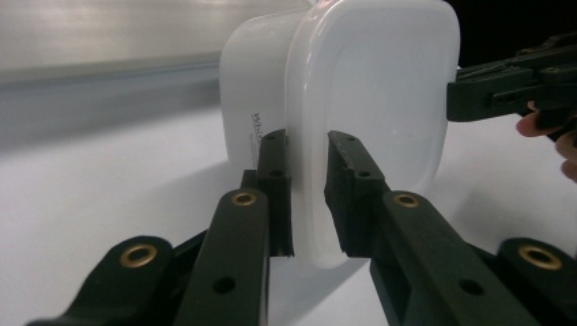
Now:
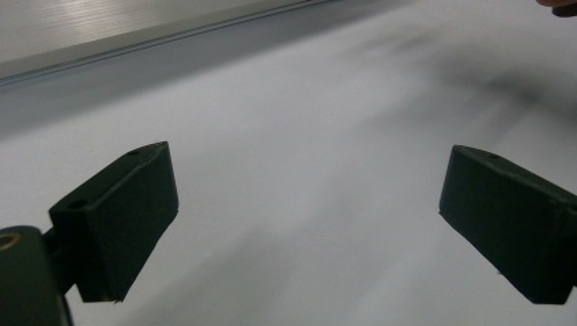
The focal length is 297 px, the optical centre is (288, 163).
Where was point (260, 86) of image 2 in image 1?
[172, 161]
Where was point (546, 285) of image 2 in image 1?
on the gripper
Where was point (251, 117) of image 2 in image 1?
[146, 207]
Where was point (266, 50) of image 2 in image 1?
[193, 112]
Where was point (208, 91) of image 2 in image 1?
[101, 162]
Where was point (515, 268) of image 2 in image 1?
on the gripper
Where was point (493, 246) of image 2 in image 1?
on the gripper
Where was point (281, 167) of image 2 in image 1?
hidden
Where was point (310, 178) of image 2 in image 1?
hidden
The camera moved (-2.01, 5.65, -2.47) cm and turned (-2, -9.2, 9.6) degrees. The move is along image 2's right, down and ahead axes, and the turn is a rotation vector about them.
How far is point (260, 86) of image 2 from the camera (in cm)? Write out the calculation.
Same point in image 1: (172, 161)
Lens distortion: small
Without the rotation = (172, 161) rotated by (2, 9.2, -9.6) degrees = (224, 166)
Disparity in y = 166 - 86 = 80 px
Pixels from centre = 166 - 163 = 3 px
Depth = (focal length * move down - pixels from centre * move ahead) / disparity = (297 * 5.65 - 3 * (-2.47)) / 80 = (1678.05 - (-7.41)) / 80 = 1685.46 / 80 = 21.1 cm
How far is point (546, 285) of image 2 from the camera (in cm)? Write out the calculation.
Same point in image 1: it moves with the camera, so can't triangulate
Depth by eye: about 6.6 cm
